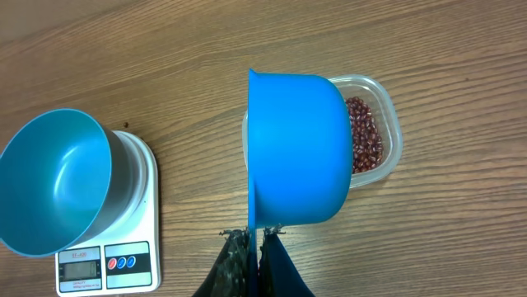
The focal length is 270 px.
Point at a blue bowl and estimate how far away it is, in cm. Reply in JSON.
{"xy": [67, 168], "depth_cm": 36.9}
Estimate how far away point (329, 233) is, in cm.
31.7
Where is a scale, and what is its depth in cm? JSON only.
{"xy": [107, 266], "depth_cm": 34.8}
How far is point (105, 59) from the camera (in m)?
0.463
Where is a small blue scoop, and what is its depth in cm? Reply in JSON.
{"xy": [299, 129], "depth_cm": 9.0}
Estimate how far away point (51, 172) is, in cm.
36.3
